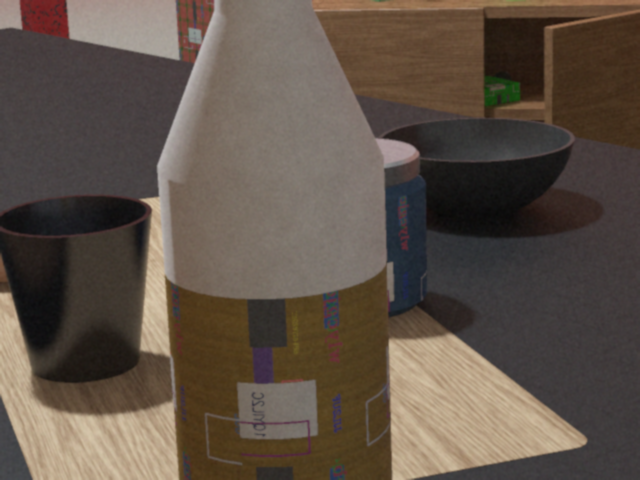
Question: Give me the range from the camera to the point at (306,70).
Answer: 48.1 cm

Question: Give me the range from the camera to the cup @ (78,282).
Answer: 80.0 cm

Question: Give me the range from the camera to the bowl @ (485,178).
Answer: 106.3 cm

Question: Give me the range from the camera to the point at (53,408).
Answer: 79.2 cm

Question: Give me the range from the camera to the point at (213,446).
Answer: 50.6 cm

